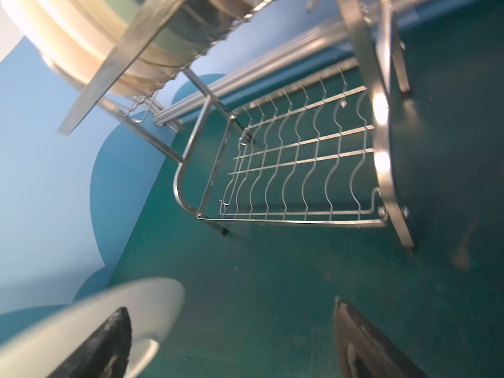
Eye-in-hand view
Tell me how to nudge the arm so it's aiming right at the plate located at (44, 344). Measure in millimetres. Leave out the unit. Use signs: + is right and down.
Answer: (-114, +62)
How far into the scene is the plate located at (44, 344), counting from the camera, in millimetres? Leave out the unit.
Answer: 145
